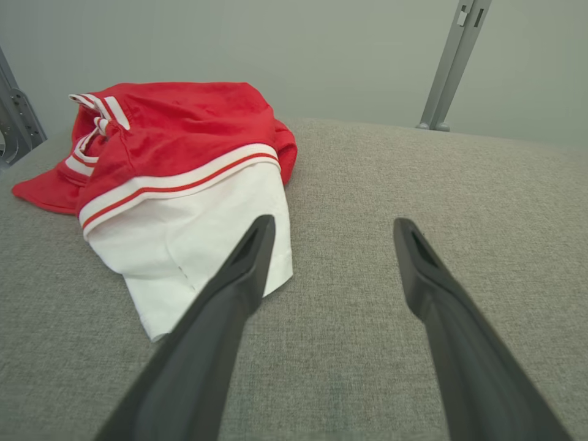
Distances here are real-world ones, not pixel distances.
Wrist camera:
| the point at <500, 68> to the point at <277, 377> straight line | 776 mm |
| camera range to the point at <434, 321> | 69 mm |
| nearer to lens (the point at <277, 377> / the point at <27, 278>) | the point at <277, 377> |
| distance from camera to the point at <517, 220> | 248 mm |
| nearest pick (the point at <163, 120>, the point at <500, 68>) | the point at <163, 120> |
